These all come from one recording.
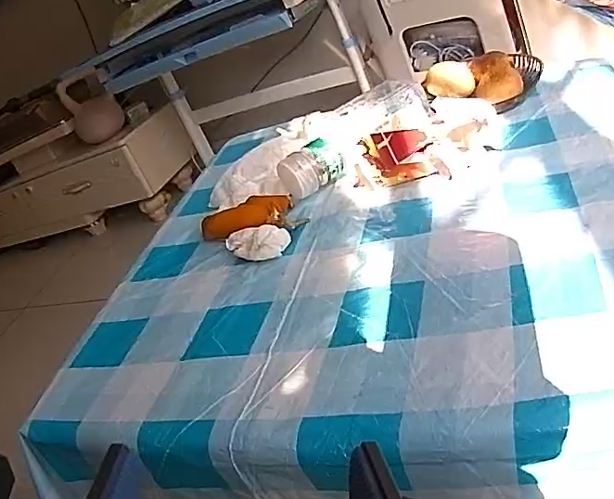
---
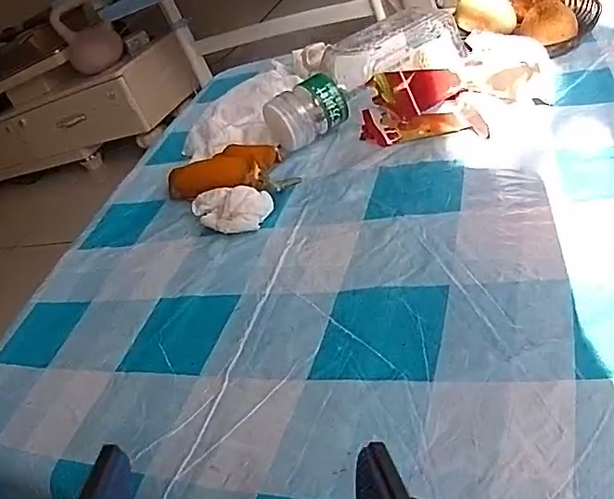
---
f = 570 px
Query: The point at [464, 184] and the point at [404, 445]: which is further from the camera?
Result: The point at [464, 184].
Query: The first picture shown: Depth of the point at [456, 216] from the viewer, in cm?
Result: About 40.5 cm.
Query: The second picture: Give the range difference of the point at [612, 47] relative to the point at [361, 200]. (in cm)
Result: About 5.7 cm.
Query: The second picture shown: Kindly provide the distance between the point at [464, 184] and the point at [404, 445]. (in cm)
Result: About 16.5 cm.
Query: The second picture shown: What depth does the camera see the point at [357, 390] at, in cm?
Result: About 21.9 cm.
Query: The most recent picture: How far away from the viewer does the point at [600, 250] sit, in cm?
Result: About 23.3 cm.
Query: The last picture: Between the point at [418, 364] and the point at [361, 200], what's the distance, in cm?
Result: About 13.1 cm.
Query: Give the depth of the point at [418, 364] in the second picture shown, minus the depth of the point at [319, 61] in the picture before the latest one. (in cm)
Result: -144.5 cm.
